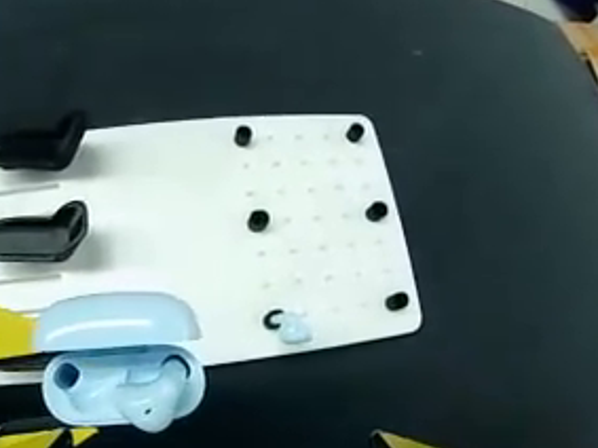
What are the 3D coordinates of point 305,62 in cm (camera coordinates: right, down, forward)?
(0.8, -13.0, 34.4)

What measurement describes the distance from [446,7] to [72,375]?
48.8 centimetres

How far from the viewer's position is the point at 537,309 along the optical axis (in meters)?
0.323

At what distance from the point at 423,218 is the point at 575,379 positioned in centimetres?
20.0

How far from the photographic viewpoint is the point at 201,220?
26.6cm

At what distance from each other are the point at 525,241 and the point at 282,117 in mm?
221

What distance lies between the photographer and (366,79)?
35.4 centimetres

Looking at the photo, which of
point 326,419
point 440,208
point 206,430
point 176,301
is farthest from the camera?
point 440,208

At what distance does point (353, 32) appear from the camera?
0.373m

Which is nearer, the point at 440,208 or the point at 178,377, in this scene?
the point at 178,377

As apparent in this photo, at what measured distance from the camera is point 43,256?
0.212 m

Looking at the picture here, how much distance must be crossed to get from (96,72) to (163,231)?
0.143 metres

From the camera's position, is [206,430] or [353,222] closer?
[206,430]

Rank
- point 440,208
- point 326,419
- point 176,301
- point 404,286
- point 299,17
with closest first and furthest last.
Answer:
point 176,301, point 326,419, point 404,286, point 440,208, point 299,17

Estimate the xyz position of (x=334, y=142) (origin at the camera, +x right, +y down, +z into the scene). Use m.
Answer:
(0.026, -0.057, 0.311)

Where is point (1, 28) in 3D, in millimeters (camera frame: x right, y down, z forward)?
(-242, -178, 292)

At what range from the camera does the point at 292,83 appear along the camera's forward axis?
1.089 ft

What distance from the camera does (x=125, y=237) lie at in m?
0.249

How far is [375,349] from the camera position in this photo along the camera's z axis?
0.274 metres

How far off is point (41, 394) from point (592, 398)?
43.3 centimetres

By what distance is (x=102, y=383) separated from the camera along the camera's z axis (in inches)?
4.55

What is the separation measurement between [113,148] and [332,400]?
211mm
